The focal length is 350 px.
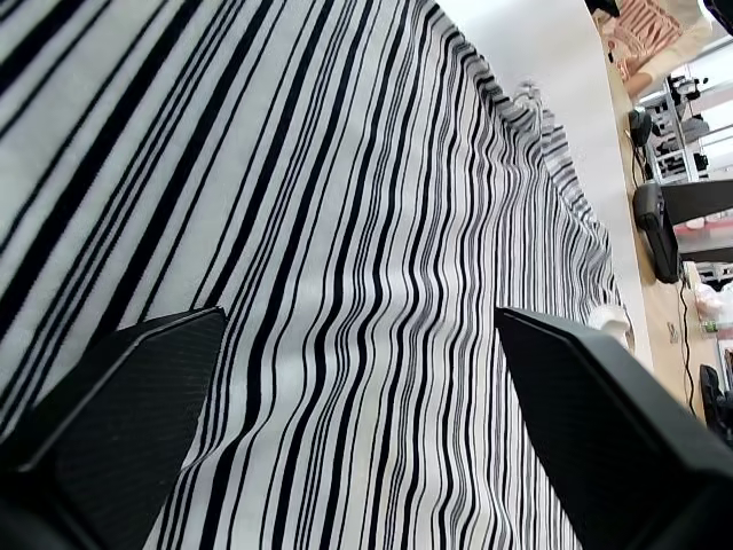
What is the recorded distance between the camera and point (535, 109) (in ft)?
0.948

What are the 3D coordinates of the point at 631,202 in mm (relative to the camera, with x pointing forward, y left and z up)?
(599, -463, 162)

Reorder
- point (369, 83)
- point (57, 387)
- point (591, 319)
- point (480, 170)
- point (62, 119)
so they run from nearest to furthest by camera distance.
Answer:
point (57, 387)
point (62, 119)
point (369, 83)
point (480, 170)
point (591, 319)

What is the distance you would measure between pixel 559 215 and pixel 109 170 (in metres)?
0.331

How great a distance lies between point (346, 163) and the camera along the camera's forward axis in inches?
5.88

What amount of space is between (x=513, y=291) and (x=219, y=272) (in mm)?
190

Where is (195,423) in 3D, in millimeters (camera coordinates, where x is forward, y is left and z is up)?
(84, 41, -31)

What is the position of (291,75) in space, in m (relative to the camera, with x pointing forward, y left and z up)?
(0.137, 0.028, 0.087)

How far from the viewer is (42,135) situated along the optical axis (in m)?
0.086

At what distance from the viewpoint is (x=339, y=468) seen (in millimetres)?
130

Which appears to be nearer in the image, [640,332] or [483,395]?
[483,395]

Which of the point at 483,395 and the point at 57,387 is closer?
the point at 57,387

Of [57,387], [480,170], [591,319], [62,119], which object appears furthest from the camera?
[591,319]

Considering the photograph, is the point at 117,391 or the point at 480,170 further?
the point at 480,170

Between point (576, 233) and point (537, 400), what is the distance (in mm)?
315

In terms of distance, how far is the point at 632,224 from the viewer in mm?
574

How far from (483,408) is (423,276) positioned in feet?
0.270

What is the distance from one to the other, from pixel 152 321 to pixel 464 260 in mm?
159

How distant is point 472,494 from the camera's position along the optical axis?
0.563 feet

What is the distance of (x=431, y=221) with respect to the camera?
0.179m

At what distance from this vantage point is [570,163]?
345mm

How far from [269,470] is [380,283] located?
3.19 inches

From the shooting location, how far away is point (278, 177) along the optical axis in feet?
0.418
